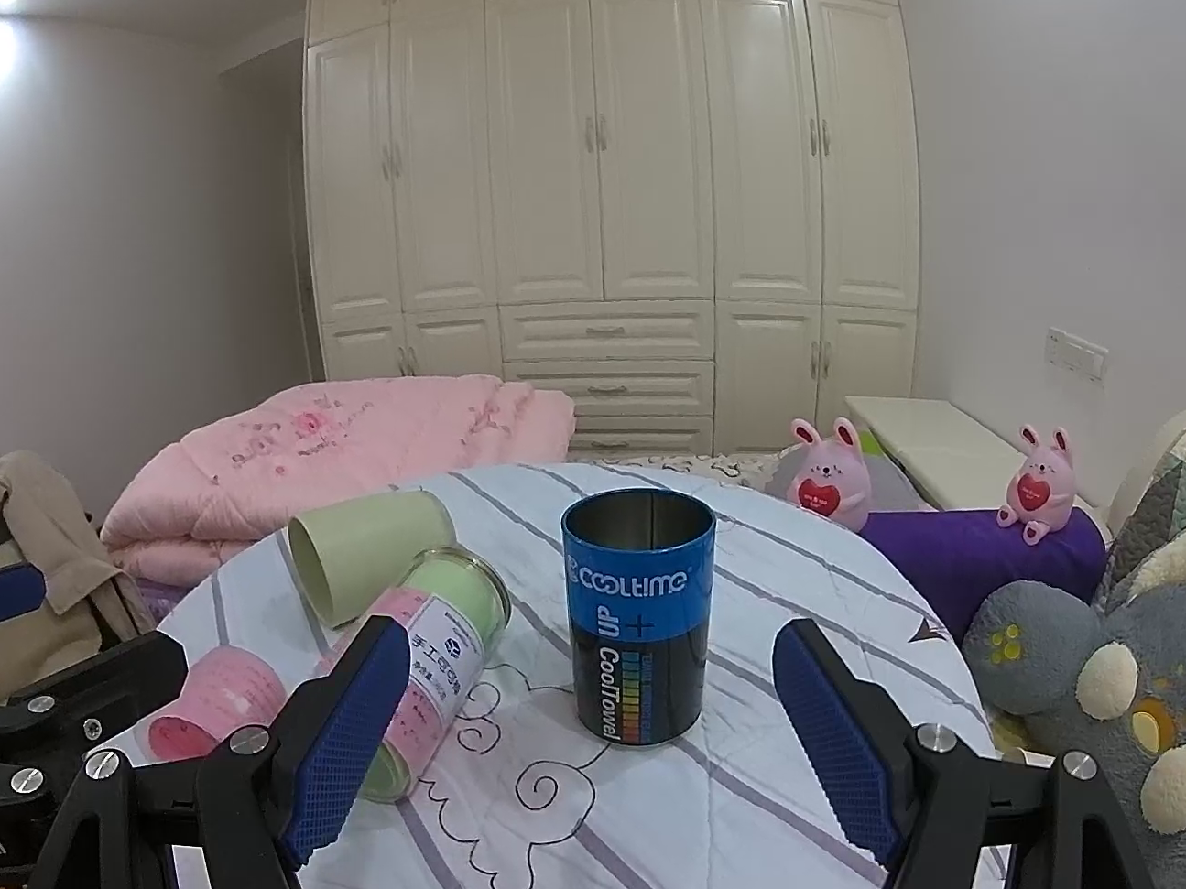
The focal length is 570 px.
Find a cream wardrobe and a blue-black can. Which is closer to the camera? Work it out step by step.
Cream wardrobe: pixel (611, 138), depth: about 172.6 cm
Blue-black can: pixel (626, 564), depth: about 21.1 cm
Compare the depths: 21.1 < 172.6
Answer: blue-black can
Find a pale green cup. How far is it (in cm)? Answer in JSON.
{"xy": [357, 547], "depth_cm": 33.1}
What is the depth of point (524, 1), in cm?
152.9
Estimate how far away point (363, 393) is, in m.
1.49
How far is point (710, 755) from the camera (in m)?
0.24
